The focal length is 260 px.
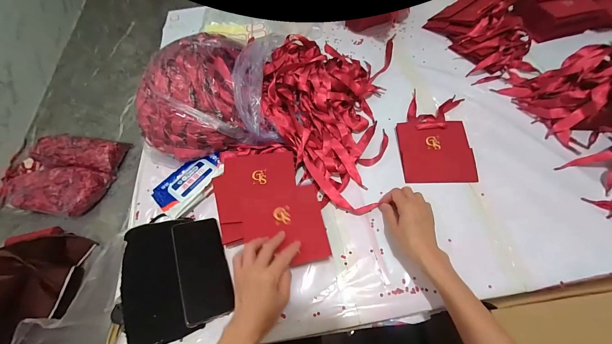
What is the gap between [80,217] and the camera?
1.366m

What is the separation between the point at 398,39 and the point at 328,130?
0.400 metres

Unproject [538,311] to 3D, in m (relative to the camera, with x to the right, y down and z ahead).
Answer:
(0.386, 0.231, 0.427)

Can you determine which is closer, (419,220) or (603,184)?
(419,220)

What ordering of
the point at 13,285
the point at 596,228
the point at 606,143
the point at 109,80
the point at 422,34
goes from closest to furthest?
the point at 596,228 → the point at 606,143 → the point at 422,34 → the point at 13,285 → the point at 109,80

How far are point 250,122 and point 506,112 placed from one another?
0.568 meters

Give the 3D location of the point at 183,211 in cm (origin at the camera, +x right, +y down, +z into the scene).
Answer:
(-23.3, 7.6, 49.0)

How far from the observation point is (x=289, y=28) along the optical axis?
0.738 metres

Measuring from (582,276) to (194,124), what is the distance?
0.728m

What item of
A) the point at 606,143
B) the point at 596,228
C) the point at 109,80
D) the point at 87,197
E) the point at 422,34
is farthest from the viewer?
the point at 109,80

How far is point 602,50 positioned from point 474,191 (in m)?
0.355

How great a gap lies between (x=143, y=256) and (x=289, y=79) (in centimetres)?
45.0

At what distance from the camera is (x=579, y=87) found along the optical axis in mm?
530

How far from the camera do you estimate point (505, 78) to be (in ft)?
2.061

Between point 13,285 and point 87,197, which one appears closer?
point 13,285

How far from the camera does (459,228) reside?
464 mm

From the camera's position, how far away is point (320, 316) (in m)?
0.412

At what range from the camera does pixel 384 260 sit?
0.448 metres

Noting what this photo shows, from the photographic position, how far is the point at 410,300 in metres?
0.416

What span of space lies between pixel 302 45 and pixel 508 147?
20.45 inches

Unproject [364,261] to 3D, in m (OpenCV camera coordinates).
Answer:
(0.101, 0.156, 0.448)

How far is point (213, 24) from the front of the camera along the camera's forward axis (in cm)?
71.4

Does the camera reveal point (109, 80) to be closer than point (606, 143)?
No
